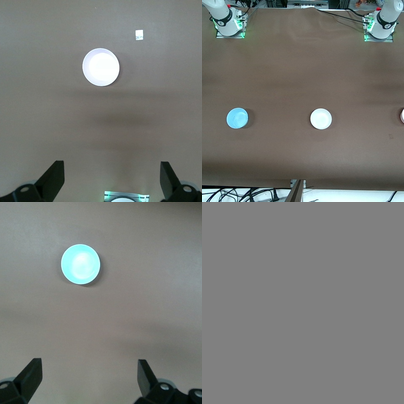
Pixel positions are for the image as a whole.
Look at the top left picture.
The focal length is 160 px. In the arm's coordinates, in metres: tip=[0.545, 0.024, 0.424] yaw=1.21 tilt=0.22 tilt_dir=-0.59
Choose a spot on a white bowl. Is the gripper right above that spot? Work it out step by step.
White bowl: at (101, 67)
Going straight down, the gripper lands at: (126, 84)
Gap right in the picture ≈ -0.085 m
Gap up in the picture ≈ 0.058 m
Picture right, in the arm's axes = (cos(yaw), sin(yaw)) = (cos(1.21), sin(1.21)) = (0.353, 0.936)
Picture up, in the arm's axes = (-sin(yaw), cos(yaw)) = (-0.936, 0.353)
Move = gap right × picture right + gap up × picture up = -0.085 × (0.353, 0.936) + 0.058 × (-0.936, 0.353) = (-0.084, -0.059) m
New position = tip + move = (0.545, 0.024) + (-0.084, -0.059) = (0.461, -0.035) m
Distance to move = √((-0.084)² + (-0.059)²) = 0.103 m
Lined up (within 0.02 m)? 0.103 ≥ 0.02, so no
